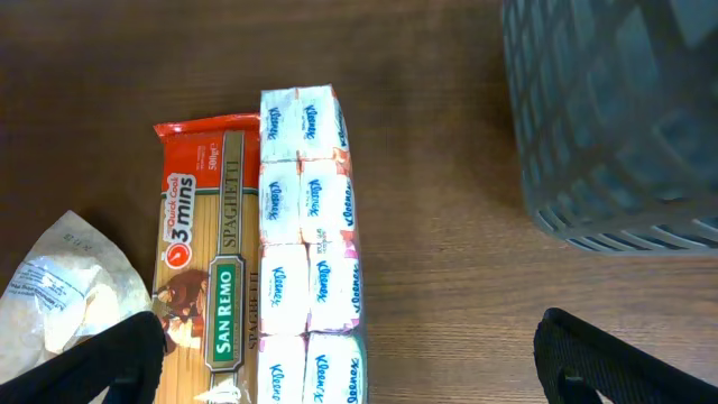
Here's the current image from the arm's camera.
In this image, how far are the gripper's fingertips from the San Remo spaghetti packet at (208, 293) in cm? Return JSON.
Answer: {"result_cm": 19.9}
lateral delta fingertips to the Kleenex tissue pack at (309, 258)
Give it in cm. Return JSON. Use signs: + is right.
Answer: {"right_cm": -3.1}
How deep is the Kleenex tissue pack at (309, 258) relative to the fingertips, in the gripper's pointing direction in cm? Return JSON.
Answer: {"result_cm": 11.5}
